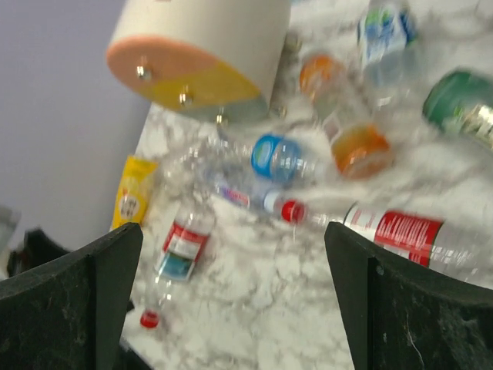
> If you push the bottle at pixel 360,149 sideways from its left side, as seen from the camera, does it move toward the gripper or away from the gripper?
away from the gripper
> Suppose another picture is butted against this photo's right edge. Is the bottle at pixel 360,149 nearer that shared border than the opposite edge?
yes
